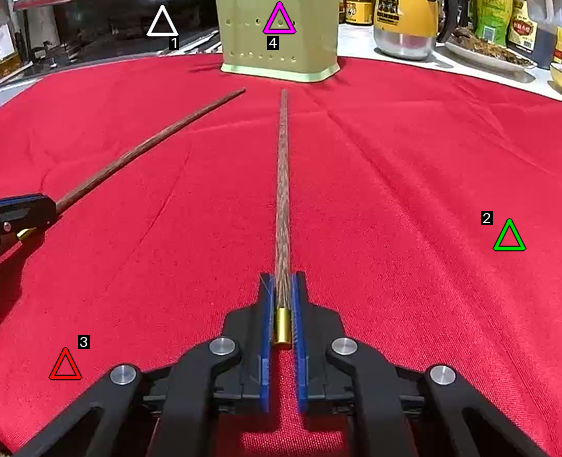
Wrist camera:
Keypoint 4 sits 11 in from the camera.
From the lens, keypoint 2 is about 6 in away.
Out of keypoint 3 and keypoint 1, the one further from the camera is keypoint 1.
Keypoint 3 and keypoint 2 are 9 in apart.
